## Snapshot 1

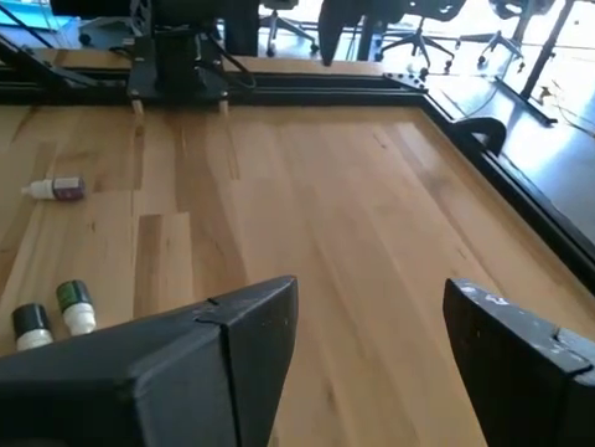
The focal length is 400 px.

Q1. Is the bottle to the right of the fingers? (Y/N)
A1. N

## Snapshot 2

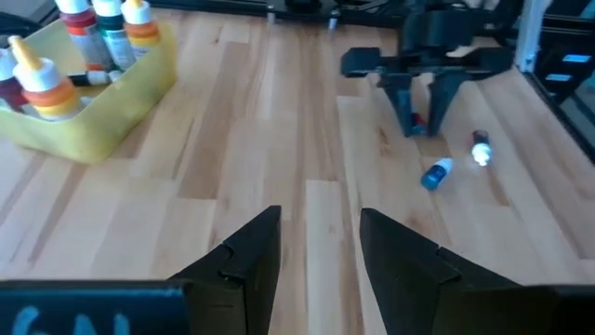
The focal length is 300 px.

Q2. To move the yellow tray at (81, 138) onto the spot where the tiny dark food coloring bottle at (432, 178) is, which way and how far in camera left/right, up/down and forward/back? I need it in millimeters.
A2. right 344 millimetres, down 37 millimetres and forward 39 millimetres

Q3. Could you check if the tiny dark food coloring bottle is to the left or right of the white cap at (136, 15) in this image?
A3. right

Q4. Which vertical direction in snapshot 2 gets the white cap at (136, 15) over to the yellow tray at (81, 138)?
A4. down

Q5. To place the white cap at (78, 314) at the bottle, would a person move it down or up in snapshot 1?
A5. up

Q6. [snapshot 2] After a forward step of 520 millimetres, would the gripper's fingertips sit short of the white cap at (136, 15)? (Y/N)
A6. N

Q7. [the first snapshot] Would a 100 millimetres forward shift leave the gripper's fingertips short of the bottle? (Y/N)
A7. Y

